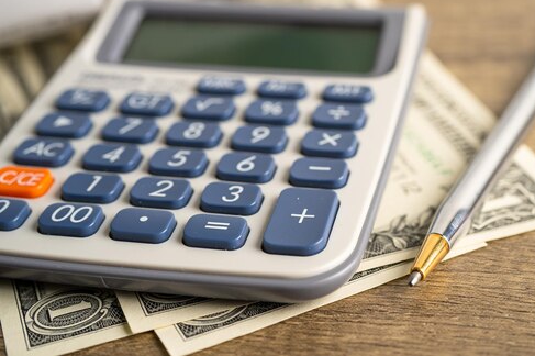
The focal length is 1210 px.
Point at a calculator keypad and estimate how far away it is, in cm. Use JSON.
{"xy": [191, 162], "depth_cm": 37.1}
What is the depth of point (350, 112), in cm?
38.8
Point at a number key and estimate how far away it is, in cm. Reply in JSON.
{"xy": [70, 220], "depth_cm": 35.1}
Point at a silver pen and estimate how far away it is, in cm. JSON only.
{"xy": [505, 140], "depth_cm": 38.9}
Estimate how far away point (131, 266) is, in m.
0.340
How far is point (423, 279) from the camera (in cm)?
35.1
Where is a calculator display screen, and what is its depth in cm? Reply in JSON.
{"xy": [256, 45], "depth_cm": 43.1}
